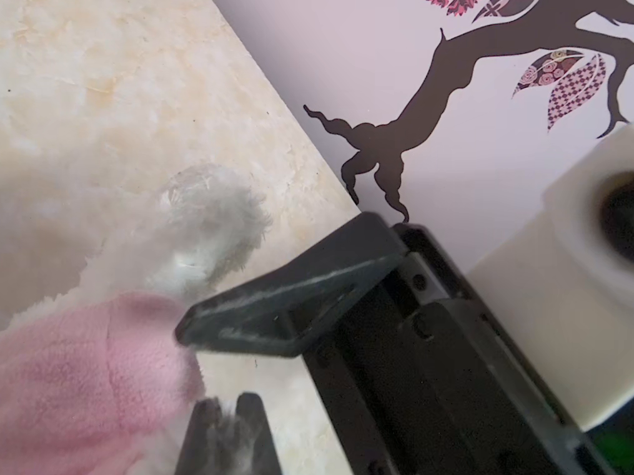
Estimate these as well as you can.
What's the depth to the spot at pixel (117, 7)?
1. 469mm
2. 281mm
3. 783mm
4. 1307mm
1
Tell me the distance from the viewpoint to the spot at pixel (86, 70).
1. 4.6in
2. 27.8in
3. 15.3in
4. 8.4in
3
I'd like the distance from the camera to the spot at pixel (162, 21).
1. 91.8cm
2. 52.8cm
2
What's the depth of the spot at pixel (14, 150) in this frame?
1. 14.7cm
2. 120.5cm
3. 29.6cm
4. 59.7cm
3
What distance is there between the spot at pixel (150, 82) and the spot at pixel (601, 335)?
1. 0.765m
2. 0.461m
2
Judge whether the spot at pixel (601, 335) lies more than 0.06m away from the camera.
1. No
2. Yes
2
